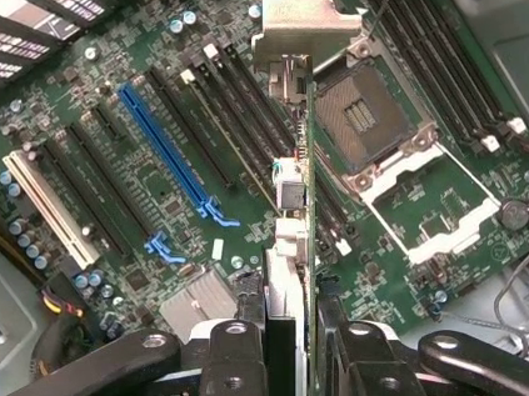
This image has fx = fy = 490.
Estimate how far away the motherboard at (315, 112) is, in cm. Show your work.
True size ≈ 30.6 cm
Edges: (75, 287), (456, 11)
Apparent size = sqrt((456 - 75)^2 + (287 - 11)^2) = 470 px
Distance = focal length * true size / apparent size = 490 * 30.6 / 470 = 31.9 cm
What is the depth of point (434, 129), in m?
0.321
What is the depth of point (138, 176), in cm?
31.9
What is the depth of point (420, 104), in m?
0.322
